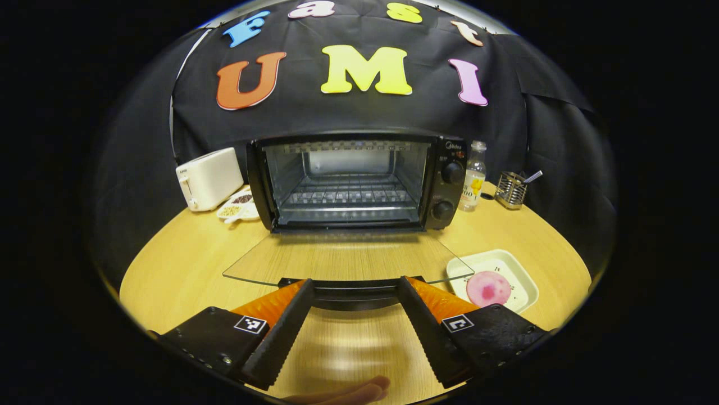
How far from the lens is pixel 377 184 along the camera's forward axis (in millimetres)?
431

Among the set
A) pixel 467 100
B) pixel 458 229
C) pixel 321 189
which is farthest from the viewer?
pixel 467 100

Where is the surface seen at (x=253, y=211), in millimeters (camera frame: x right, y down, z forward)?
(-250, 16, 379)

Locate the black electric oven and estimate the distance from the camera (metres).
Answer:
(444, 186), 0.260 metres

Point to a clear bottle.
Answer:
(474, 176)

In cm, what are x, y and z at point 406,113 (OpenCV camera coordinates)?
(18.6, -39.7, 58.3)

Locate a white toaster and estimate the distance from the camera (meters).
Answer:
(209, 178), 0.352 meters

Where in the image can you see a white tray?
(525, 278)

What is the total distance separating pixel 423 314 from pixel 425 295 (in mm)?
24

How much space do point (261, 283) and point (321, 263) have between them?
102mm

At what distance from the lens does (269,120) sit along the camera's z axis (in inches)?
20.96

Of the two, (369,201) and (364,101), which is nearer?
(369,201)

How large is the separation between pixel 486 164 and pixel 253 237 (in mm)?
972

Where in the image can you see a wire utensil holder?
(511, 189)

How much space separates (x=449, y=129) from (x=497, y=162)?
36.5 centimetres

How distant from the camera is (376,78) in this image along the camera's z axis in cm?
51.1

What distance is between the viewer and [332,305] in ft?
0.48

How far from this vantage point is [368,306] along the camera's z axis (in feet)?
0.49

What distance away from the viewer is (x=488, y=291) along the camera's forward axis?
0.18m

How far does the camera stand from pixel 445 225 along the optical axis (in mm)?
298

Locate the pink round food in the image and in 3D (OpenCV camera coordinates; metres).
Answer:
(488, 288), at (0.196, 0.142, 0.188)

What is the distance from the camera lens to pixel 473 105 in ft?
1.82

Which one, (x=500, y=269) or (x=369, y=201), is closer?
(x=500, y=269)
